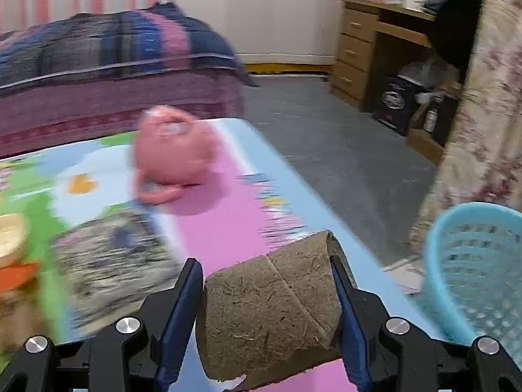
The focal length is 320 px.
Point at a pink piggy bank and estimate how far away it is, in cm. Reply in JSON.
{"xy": [174, 154], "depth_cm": 30.0}
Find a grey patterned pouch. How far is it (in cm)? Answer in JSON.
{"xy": [117, 262], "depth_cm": 22.6}
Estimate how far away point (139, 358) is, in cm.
6.6
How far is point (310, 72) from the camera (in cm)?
267.6
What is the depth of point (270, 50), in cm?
246.5
